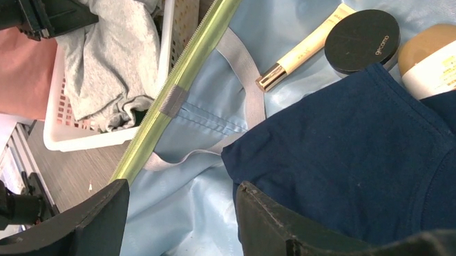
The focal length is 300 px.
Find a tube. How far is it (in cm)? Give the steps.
Location: (305, 50)
Edge pixels: (261, 89), (351, 8)
Span in pixels = √((351 - 261)² + (89 - 8)²) = 121 px
Physical span ≈ 12.6 cm
Distance from the camera = focal length · physical span / span in pixels = 300 · 12.6 / 121 = 31.2 cm
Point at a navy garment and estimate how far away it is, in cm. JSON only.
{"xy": [367, 160], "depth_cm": 24.5}
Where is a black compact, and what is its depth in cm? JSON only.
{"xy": [361, 41], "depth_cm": 27.7}
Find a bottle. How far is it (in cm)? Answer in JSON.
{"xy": [443, 60], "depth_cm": 23.6}
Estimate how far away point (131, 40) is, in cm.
36.7
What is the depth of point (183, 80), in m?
0.291
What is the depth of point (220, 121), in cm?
34.5
